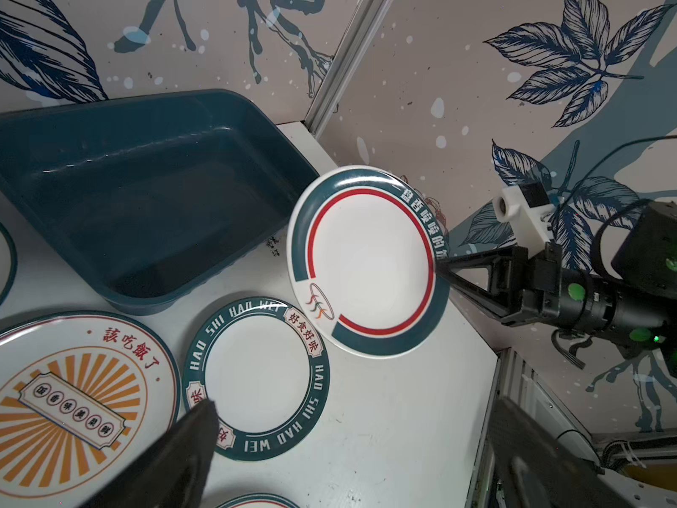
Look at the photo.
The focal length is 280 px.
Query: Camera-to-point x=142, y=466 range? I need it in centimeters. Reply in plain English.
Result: It's about 7.0cm away.
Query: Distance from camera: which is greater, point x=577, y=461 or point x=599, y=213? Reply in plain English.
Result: It would be point x=599, y=213.
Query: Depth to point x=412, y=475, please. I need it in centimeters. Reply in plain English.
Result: 41.1cm, roughly.
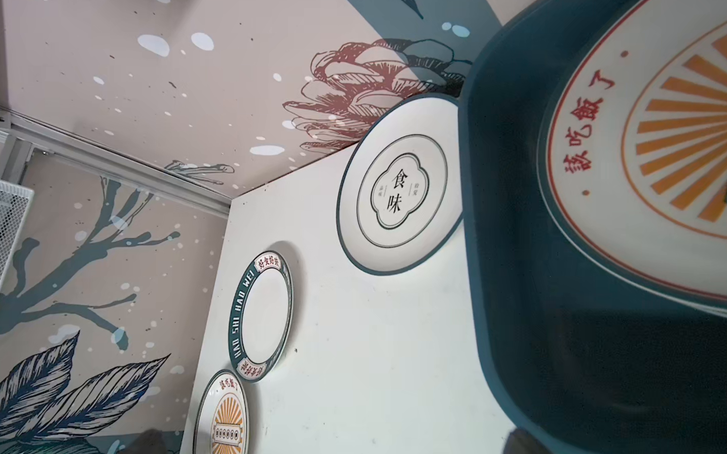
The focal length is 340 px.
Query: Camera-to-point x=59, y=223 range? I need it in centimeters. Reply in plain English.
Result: It's about 56.1cm away.
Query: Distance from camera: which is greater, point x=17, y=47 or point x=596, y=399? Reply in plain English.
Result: It would be point x=17, y=47.
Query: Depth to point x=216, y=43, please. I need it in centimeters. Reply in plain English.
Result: 36.2cm, roughly.
